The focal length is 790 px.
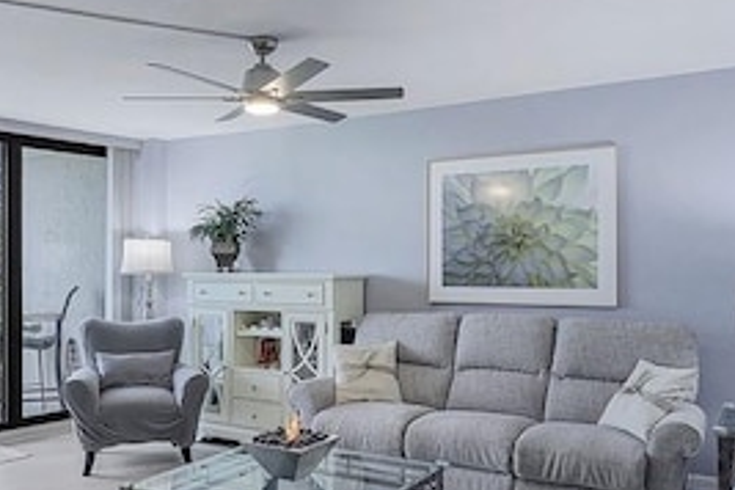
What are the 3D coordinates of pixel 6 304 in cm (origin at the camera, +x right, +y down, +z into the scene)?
(-267, 44, 564)

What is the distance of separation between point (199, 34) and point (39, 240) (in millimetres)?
3098

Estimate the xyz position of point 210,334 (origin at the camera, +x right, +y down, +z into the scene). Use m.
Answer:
(-1.16, 0.66, 5.67)

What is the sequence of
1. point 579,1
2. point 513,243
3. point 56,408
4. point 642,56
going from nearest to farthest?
1. point 579,1
2. point 642,56
3. point 513,243
4. point 56,408

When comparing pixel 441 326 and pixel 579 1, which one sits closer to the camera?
pixel 579 1

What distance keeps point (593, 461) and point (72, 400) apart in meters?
2.90

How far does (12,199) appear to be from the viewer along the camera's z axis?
5.68 meters

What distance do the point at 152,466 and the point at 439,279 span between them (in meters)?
2.19

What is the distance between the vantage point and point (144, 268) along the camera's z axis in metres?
6.00

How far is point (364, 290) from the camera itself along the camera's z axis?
17.9 ft

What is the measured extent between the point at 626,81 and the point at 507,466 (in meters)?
2.29

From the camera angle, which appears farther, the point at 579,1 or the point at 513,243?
the point at 513,243

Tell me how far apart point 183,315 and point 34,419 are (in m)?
1.39

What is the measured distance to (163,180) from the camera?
651 centimetres

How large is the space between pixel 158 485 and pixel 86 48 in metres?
2.12

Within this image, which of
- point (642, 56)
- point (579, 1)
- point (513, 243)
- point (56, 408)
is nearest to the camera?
point (579, 1)

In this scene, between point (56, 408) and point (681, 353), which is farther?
point (56, 408)

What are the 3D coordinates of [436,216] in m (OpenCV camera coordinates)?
(0.44, -0.18, 5.20)

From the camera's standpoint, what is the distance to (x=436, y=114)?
5.26 m

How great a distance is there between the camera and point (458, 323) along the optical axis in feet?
15.8

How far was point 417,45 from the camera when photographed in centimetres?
382

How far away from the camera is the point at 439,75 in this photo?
4.42 meters

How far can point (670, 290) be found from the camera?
4.42 metres
